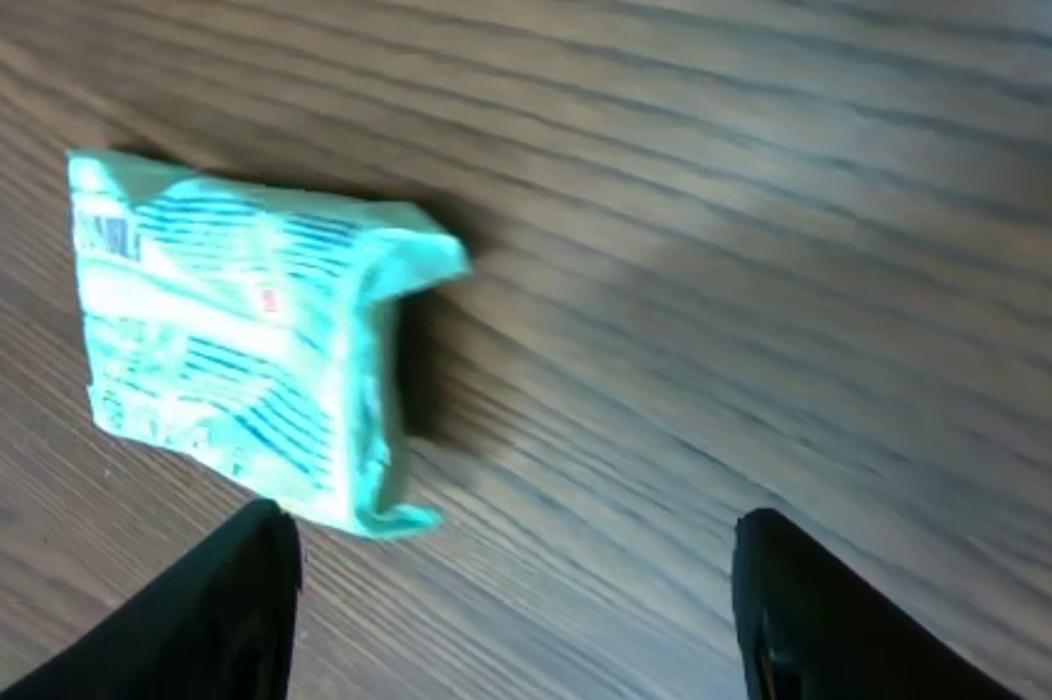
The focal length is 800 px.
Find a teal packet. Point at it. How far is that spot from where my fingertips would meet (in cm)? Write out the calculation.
Where the fingertips would meet: pixel (531, 547), depth ≈ 9.5 cm
Teal packet: pixel (242, 278), depth ≈ 17.4 cm
Forward = object depth - fingertip depth = 17.4 - 9.5 = 7.9 cm
Right of the fingertips ≈ -6.4 cm
Down from the fingertips ≈ -3.0 cm
Total distance = √(forward² + right² + down²) = √(7.9² + (-6.4)² + (-3.0)²) = 10.6 cm
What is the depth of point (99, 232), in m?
0.19
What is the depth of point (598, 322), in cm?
16.5
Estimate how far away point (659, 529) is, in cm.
17.0
